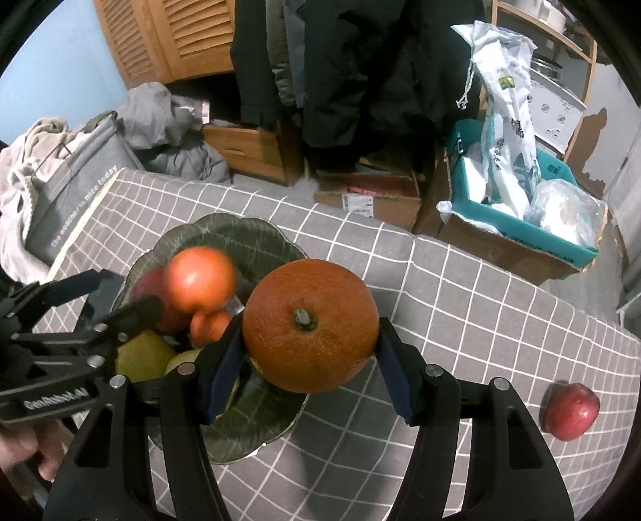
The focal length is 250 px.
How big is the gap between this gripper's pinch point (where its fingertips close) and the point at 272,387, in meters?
0.11

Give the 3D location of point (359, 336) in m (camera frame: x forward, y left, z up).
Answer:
(0.091, -0.019, -0.030)

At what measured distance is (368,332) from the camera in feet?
0.31

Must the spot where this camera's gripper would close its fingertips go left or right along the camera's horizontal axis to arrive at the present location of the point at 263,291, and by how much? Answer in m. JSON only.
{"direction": "left", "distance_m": 0.020}

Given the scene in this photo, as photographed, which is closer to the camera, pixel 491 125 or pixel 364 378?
pixel 364 378

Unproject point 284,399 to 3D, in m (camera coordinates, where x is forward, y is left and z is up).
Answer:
(0.192, 0.022, -0.123)

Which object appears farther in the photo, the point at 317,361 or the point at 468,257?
the point at 468,257

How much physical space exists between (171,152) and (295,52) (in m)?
0.55

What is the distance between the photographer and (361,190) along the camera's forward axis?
0.67 metres

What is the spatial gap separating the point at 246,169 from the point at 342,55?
61.1 centimetres

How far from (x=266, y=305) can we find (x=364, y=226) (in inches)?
7.43

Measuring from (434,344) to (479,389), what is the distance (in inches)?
5.87

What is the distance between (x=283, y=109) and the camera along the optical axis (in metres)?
0.46

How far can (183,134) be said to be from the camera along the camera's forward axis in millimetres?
640

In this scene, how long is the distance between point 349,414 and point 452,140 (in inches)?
18.89

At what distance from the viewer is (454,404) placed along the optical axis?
53mm

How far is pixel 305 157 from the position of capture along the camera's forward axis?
2.526ft

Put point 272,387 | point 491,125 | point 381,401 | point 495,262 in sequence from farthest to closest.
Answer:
1. point 495,262
2. point 491,125
3. point 272,387
4. point 381,401

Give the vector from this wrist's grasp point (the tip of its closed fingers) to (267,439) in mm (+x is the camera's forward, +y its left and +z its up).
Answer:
(10, 31, -90)

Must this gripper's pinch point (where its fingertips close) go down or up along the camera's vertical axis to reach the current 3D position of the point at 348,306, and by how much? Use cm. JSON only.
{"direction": "up", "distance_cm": 1.8}

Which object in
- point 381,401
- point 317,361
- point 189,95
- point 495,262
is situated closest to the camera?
point 317,361

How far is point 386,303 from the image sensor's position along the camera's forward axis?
213 millimetres

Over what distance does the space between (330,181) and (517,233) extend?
0.52m

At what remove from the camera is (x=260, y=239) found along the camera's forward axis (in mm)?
250

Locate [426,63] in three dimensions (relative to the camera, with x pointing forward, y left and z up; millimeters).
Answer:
(295, -203, 341)

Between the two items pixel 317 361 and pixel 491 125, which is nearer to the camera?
pixel 317 361

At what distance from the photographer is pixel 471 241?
35.9 cm
